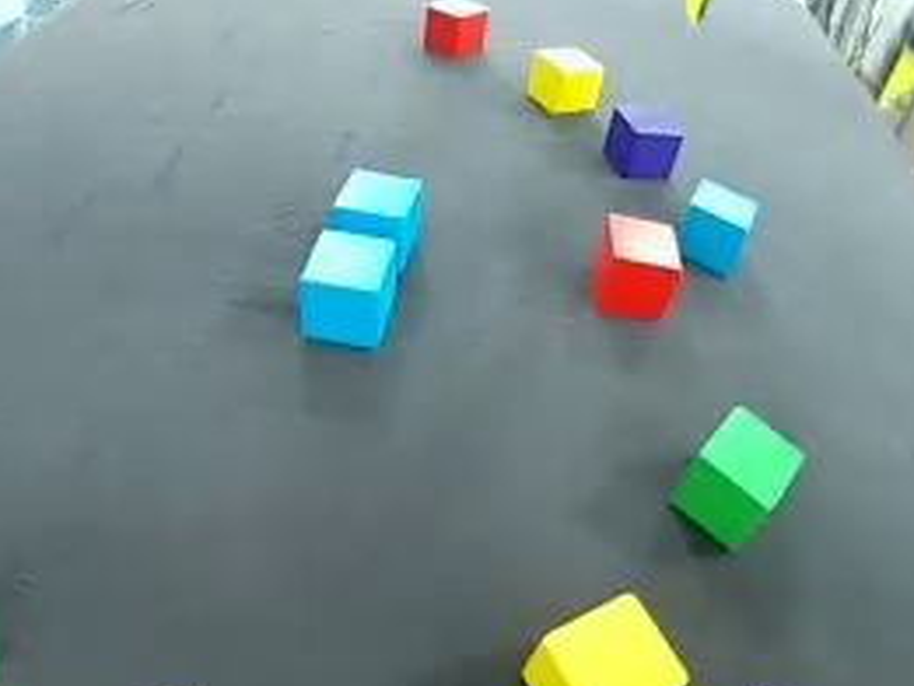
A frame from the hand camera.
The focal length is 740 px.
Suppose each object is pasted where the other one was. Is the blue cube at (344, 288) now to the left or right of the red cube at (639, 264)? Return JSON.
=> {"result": "right"}
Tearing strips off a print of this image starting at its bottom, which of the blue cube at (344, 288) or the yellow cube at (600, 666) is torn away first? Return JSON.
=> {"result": "the yellow cube"}
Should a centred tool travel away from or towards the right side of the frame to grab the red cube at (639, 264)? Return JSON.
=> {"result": "towards"}
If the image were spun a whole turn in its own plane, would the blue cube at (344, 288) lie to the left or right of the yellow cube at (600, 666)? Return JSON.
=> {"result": "left"}
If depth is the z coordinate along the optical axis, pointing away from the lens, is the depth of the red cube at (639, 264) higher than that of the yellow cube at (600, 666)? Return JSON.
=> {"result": "yes"}
